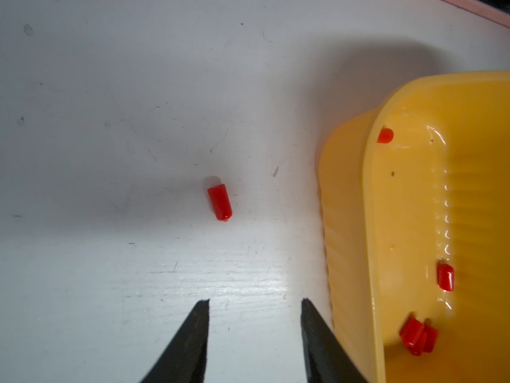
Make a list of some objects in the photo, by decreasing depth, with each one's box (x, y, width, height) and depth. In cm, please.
small red cylinder: [437, 263, 17, 28], 20.9 cm
small red cylinder: [423, 325, 16, 28], 20.6 cm
small red cylinder: [399, 316, 25, 31], 20.2 cm
small red cylinder: [377, 127, 17, 17], 17.9 cm
small red cylinder: [208, 184, 24, 38], 14.8 cm

